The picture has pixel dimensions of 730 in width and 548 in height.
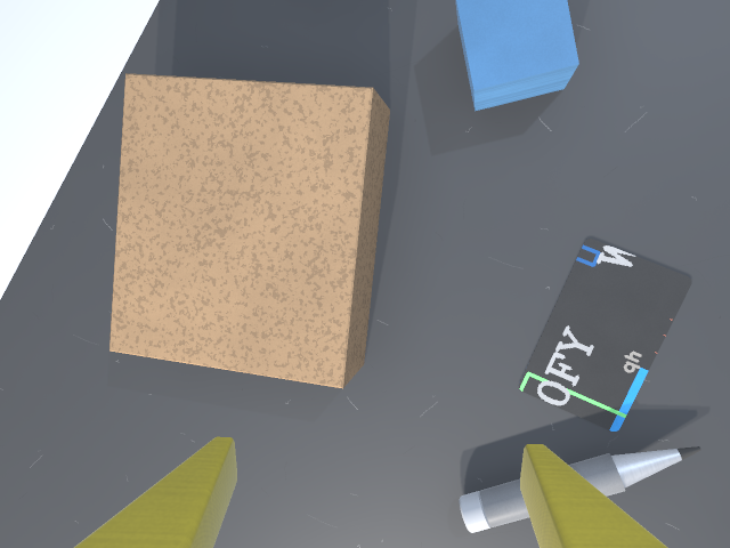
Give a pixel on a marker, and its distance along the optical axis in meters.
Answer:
[594, 469], 0.280 meters

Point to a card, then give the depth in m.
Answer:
(603, 333), 0.288 m

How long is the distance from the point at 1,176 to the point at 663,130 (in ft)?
5.092

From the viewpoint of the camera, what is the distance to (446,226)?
0.301 m

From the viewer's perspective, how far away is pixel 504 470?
0.304m

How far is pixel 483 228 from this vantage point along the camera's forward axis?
0.974 ft

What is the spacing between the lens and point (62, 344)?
35.3cm

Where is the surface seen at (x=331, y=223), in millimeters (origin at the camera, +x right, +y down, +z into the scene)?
(-15, -23, 261)

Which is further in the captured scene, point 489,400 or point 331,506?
point 331,506

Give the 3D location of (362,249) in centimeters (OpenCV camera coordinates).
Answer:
(-0.1, -1.2, 27.2)

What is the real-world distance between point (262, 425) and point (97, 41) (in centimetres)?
131.3

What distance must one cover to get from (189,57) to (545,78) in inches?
7.66

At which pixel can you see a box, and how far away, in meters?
[248,225], 0.269 meters

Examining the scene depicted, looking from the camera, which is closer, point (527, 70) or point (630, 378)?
point (527, 70)

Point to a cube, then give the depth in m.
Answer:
(516, 48), 0.245 m

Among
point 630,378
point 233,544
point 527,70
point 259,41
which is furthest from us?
point 233,544

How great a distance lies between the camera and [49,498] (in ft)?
1.191

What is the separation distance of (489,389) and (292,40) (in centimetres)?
21.5

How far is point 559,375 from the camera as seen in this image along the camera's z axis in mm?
294

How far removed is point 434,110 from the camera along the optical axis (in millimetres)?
297

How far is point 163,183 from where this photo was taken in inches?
10.86
